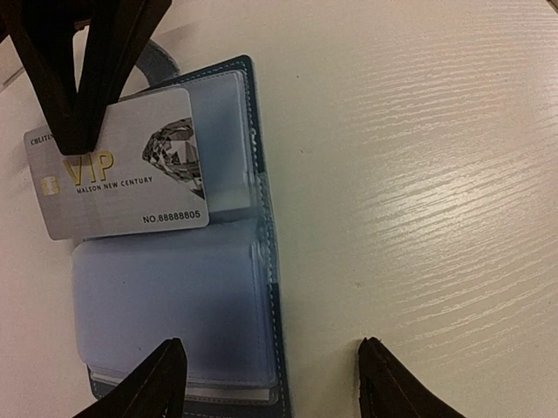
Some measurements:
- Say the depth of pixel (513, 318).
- 84 millimeters
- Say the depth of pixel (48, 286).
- 144 millimeters
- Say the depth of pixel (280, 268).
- 112 millimeters
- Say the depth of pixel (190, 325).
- 103 millimeters
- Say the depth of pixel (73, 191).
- 104 millimeters
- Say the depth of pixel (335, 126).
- 120 millimeters
